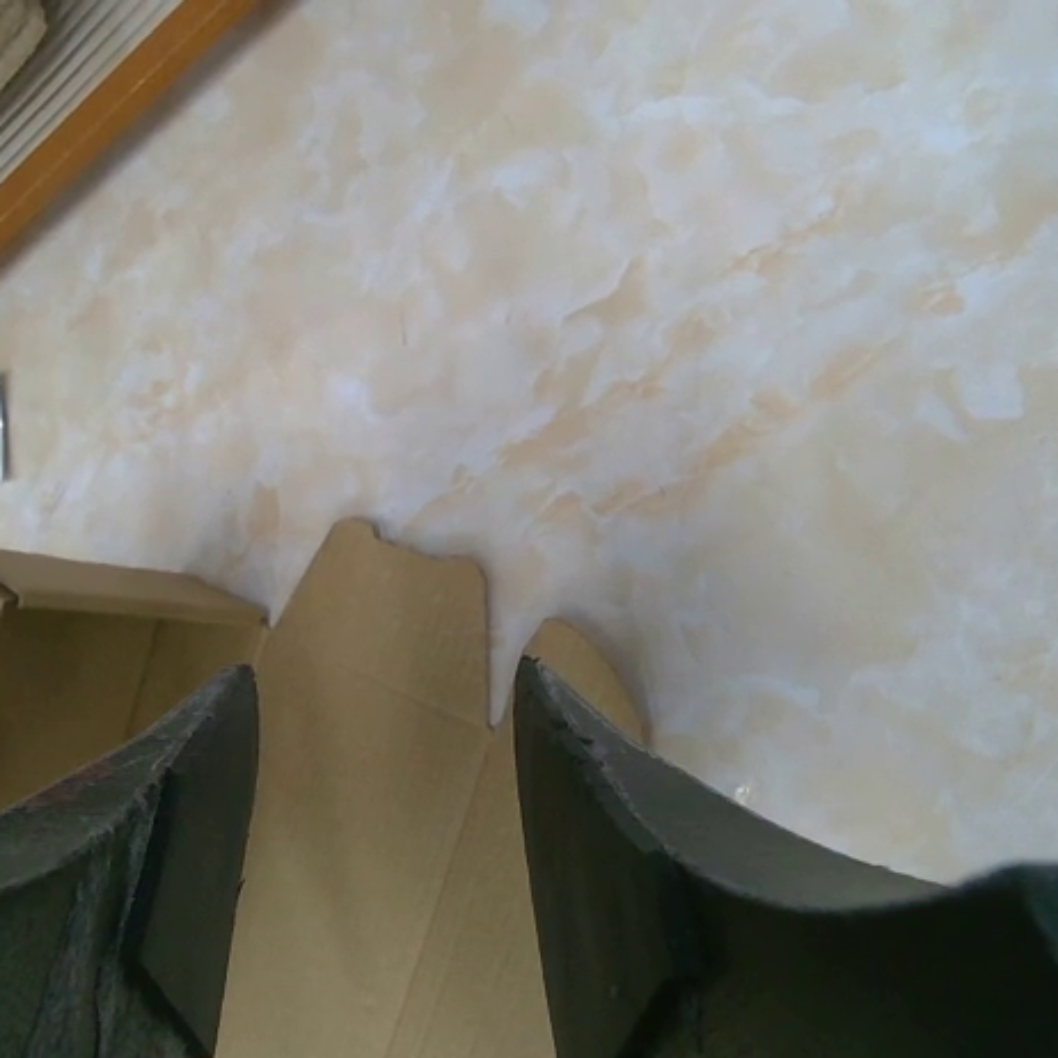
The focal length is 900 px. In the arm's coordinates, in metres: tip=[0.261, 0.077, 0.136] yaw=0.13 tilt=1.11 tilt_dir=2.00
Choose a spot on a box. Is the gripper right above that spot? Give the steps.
Box: pixel (388, 978)
Spot straight below the gripper: (615, 686)
Error right in the picture ≈ -0.076 m
Error up in the picture ≈ -0.091 m
Picture right, in the arm's axes = (cos(yaw), sin(yaw)) = (cos(0.13), sin(0.13)) = (0.992, 0.130)
Picture up, in the arm's axes = (-sin(yaw), cos(yaw)) = (-0.130, 0.992)
Move = error right × picture right + error up × picture up = -0.076 × (0.992, 0.130) + (-0.091) × (-0.130, 0.992) = (-0.064, -0.100) m
New position = tip + move = (0.261, 0.077) + (-0.064, -0.100) = (0.197, -0.023) m
Length of the move = √((-0.064)² + (-0.100)²) = 0.119 m
Lined up (within 0.02 m)? 0.119 ≥ 0.02, so no
